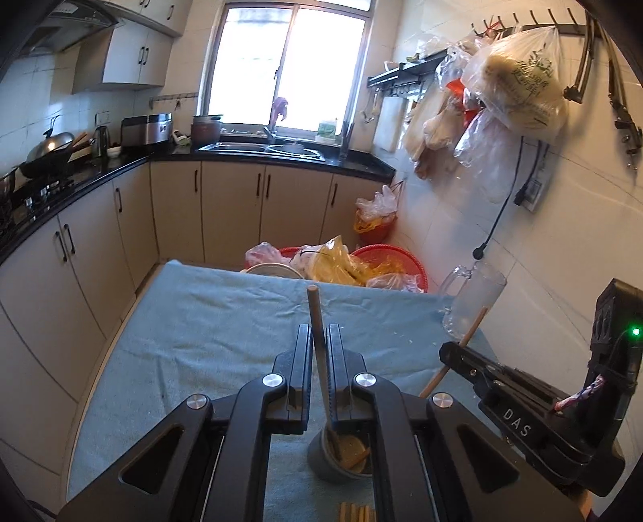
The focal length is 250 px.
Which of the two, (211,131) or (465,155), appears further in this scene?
(211,131)

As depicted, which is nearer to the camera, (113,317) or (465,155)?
(465,155)

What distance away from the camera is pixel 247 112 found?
1.56m

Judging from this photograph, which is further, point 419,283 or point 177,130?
point 177,130

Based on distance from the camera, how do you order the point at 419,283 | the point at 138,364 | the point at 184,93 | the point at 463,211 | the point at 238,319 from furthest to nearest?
the point at 184,93
the point at 419,283
the point at 463,211
the point at 238,319
the point at 138,364

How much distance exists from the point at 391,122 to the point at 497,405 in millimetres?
1550

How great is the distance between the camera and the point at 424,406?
6.7 cm

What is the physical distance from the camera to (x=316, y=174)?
126.2cm

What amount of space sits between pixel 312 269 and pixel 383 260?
0.30 meters

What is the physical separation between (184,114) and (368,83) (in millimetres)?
1359

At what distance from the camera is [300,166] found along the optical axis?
1.23 metres

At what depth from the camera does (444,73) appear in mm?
530

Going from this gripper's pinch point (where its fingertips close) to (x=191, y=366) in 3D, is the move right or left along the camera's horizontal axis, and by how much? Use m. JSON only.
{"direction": "left", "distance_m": 0.178}

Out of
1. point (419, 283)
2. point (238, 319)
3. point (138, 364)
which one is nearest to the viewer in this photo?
point (138, 364)

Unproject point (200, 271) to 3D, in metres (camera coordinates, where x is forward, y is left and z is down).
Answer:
(0.457, 0.239, 0.008)

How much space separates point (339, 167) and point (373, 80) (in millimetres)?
759

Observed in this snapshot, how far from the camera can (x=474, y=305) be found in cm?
40.5

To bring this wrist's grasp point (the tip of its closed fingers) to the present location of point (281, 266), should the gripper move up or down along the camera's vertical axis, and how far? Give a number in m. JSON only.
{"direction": "up", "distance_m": 0.039}

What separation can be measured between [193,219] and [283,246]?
0.59m

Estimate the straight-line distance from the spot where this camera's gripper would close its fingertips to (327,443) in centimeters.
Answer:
11.6

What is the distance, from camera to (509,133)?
1.413ft

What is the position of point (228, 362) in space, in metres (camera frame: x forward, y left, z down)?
(0.314, 0.129, 0.134)

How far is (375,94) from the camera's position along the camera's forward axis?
135.6cm

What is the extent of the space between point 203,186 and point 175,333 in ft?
3.76

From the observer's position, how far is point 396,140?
1.24m

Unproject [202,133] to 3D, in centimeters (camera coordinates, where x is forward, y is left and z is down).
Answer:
(133.3, 77.6, -89.3)

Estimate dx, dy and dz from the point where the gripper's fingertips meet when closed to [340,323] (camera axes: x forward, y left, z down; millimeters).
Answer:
(295, -38, 62)
